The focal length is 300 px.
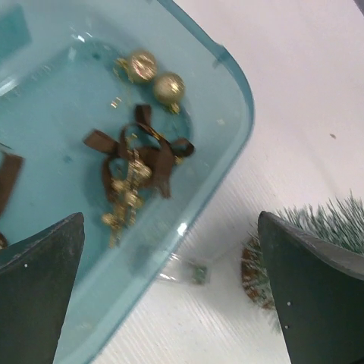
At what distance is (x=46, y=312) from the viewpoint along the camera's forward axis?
0.339 ft

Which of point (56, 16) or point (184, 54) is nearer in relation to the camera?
point (56, 16)

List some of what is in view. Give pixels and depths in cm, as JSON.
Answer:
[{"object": "translucent blue tub", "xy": [233, 83], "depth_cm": 32.6}]

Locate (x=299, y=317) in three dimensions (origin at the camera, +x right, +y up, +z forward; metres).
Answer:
(0.041, -0.047, 0.103)

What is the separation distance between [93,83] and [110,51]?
50mm

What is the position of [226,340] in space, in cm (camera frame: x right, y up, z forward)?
(5.0, -17.9, 33.2)

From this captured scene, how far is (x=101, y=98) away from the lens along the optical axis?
1.115 ft

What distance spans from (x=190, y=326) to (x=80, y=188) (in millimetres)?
190

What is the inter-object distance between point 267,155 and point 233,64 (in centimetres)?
14.6

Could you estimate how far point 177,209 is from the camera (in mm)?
346

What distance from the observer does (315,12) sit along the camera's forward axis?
54.2 centimetres

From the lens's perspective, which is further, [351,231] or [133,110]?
[133,110]

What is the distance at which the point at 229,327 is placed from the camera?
1.108 ft

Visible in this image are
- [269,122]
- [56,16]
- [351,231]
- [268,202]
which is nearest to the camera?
[351,231]

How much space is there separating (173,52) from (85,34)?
10.3cm

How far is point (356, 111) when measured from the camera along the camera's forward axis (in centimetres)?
52.3

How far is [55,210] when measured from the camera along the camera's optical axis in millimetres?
292

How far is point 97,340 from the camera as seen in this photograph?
0.210 meters
